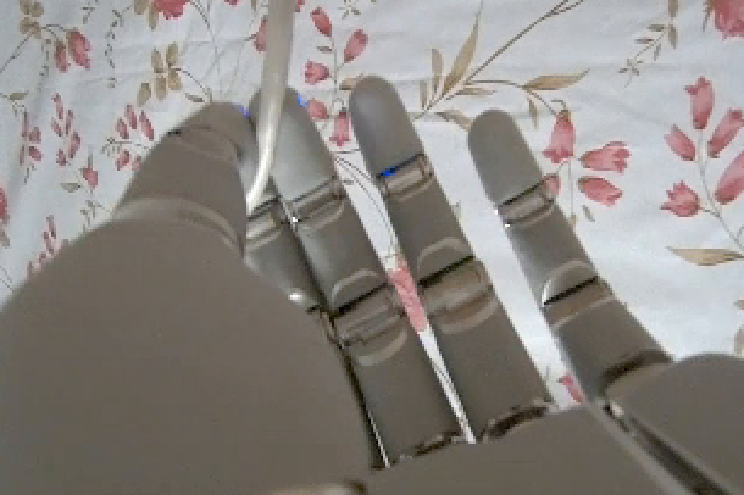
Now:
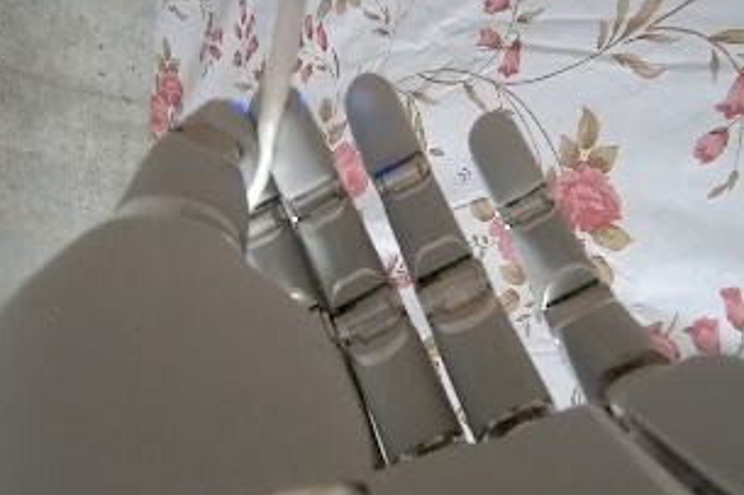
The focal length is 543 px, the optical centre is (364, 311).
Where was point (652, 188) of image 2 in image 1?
[500, 241]
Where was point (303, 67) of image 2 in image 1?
[133, 159]
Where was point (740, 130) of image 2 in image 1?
[569, 173]
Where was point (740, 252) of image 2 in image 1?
hidden
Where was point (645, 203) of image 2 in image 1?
[496, 257]
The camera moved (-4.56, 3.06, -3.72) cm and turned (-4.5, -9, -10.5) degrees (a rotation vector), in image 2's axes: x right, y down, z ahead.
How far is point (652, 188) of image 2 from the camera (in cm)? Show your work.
In image 1: (500, 241)
Lens distortion: small, but non-square pixels can throw off triangulation
Depth ≈ 37.9 cm
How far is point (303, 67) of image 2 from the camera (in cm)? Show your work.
In image 1: (133, 159)
Lens distortion: small, but non-square pixels can throw off triangulation
Depth ≈ 59.0 cm
